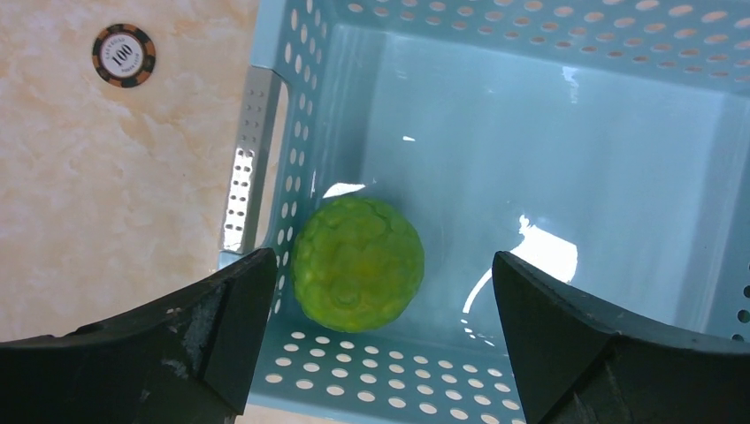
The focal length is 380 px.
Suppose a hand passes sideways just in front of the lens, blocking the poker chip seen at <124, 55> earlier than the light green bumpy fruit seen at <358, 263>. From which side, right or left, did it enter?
left
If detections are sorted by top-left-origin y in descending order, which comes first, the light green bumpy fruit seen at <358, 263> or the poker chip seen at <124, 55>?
the light green bumpy fruit
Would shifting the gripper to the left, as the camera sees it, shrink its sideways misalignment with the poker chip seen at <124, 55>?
yes
